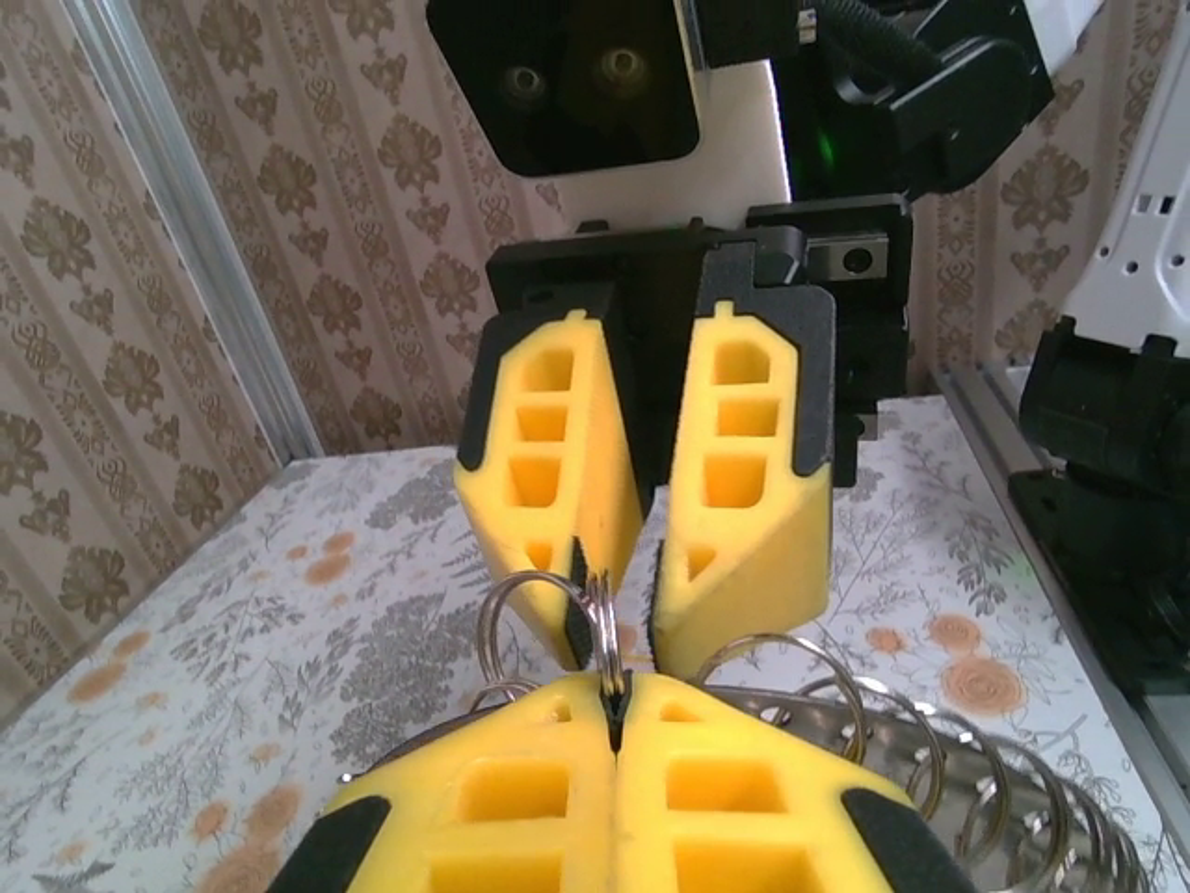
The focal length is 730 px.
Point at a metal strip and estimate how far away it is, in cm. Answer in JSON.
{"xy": [114, 41], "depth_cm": 67.7}
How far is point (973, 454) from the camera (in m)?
0.57
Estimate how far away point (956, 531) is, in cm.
49.5
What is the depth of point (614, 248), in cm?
15.6
